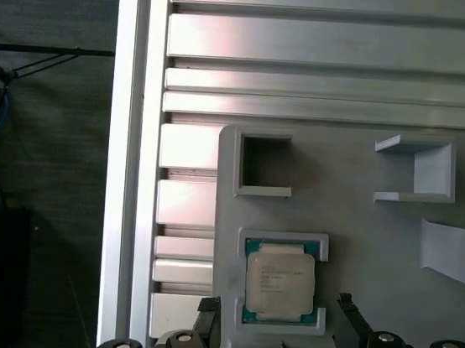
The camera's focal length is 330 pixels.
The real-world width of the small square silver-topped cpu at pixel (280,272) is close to 4.3 centimetres.
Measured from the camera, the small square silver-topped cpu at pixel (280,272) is 21.1 centimetres away.
